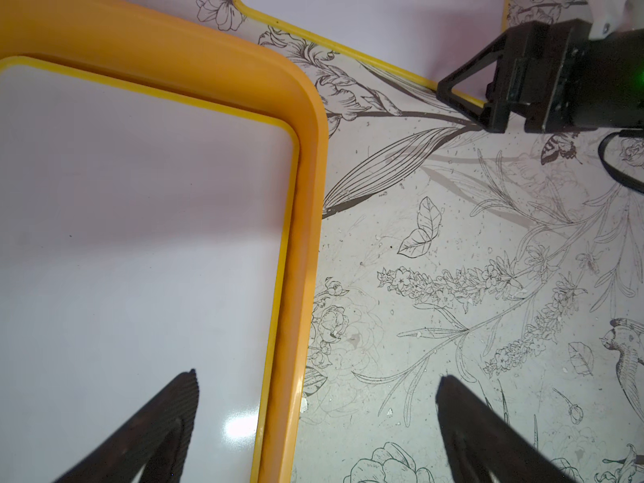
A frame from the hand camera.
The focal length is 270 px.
If I'm looking through this camera, how far away is the surface at column 13, row 457?
A) 3.8 inches
B) 7.6 inches
C) 0.9 inches
D) 1.9 inches
B
Is the camera more than 24 inches away from the surface at column 541, row 428?
A) Yes
B) No
B
Of the storage box @ column 307, row 250 and the surface at column 238, row 195, which sits deeper in the scene?
A) the surface at column 238, row 195
B) the storage box @ column 307, row 250
A
Is it the case that the surface at column 311, row 256 is closer to the camera than the surface at column 174, row 186?
A) Yes
B) No
A
From where this photo was taken, how far away is the surface at column 514, row 60?
A) 4.9 inches
B) 7.5 inches
B
Depth reading at the surface at column 358, row 381?
A) 10.2 inches
B) 5.1 inches
A
distance the surface at column 541, row 428 and the storage box @ column 307, row 250
A) 7.4 inches
B) 13.5 inches
B
